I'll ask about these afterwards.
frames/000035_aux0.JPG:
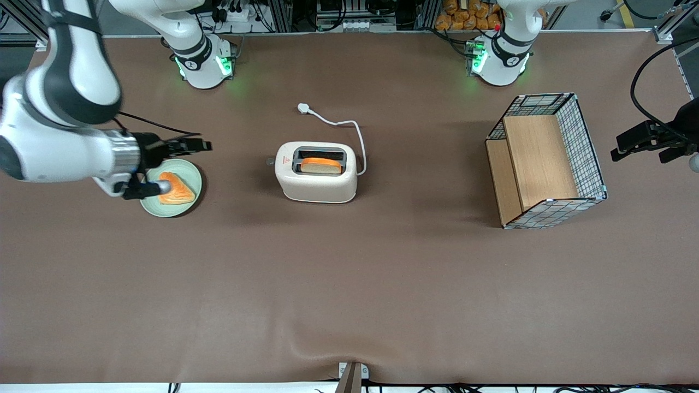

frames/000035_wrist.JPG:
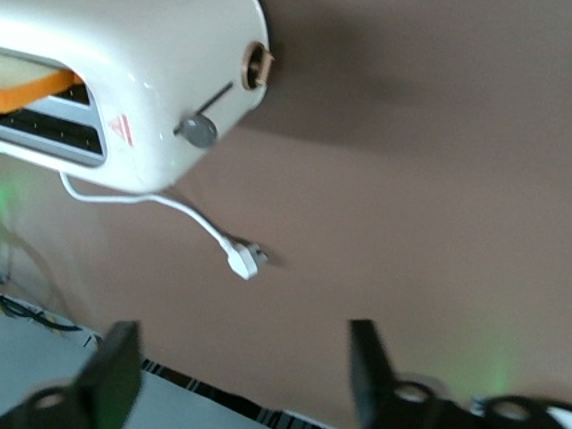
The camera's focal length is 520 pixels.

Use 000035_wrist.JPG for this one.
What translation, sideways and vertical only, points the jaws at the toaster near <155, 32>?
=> Left by 7.2 centimetres, up by 10.7 centimetres
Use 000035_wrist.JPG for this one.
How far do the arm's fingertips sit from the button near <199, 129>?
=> About 19.3 centimetres
